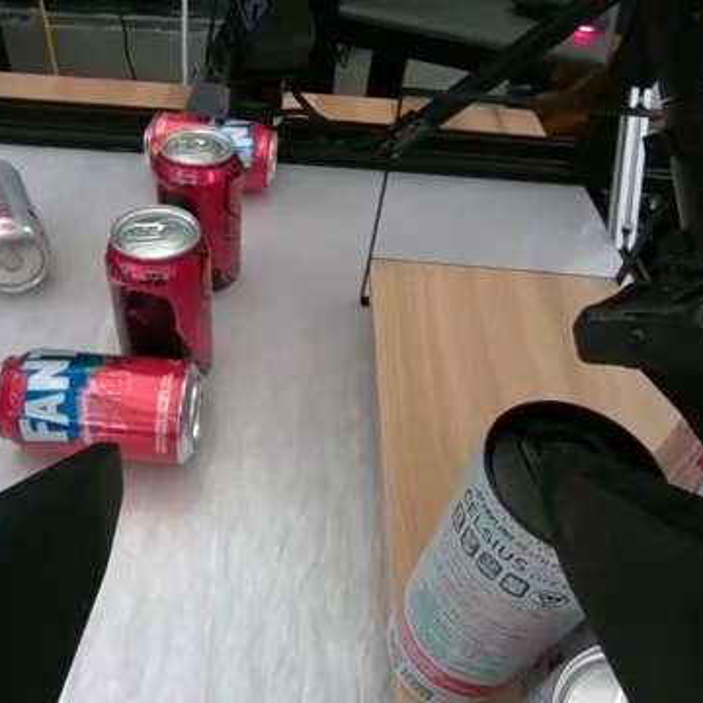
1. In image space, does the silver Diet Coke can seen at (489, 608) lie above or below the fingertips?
In the picture, the silver Diet Coke can seen at (489, 608) is below the fingertips.
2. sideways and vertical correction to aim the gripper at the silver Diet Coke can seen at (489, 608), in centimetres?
Aligning the claw with the silver Diet Coke can seen at (489, 608) in the tool frame takes 6.3 cm right and 9.3 cm down.
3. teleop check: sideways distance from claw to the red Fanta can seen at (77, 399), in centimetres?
The off-center distance of the red Fanta can seen at (77, 399) from the gripper centerline is 12.3 cm left.
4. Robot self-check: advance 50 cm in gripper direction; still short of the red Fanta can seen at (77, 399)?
No
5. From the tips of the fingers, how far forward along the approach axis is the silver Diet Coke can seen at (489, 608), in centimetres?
Along the gripper's pointing direction, the silver Diet Coke can seen at (489, 608) lies ahead of the fingertips by 7.0 cm.
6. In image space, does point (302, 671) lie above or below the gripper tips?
In the image, point (302, 671) is below the gripper tips.
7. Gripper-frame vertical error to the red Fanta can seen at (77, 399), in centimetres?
In the gripper frame, the vertical correction needed to align with the red Fanta can seen at (77, 399) is 9.5 cm down.
